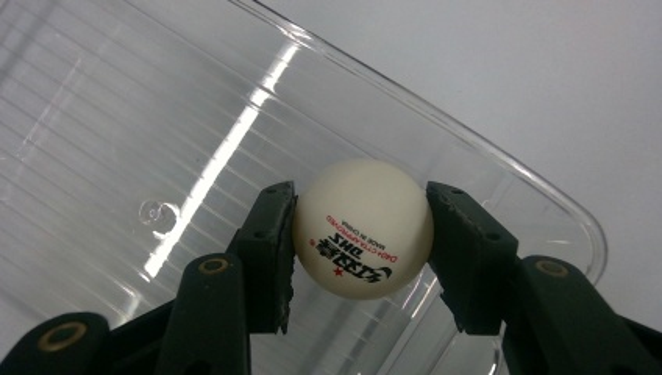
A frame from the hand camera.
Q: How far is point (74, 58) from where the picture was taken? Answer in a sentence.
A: The photo places point (74, 58) at a depth of 6.6 in.
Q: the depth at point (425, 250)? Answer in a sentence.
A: Measured from the camera, point (425, 250) is 3.5 in away.
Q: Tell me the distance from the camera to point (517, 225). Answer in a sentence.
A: The camera's distance to point (517, 225) comes out to 6.3 in.
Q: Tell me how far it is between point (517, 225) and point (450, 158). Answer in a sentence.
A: The segment joining point (517, 225) and point (450, 158) has a length of 1.8 in.
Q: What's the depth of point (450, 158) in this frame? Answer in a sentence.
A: As far as I can tell, point (450, 158) is 6.3 in from the camera.
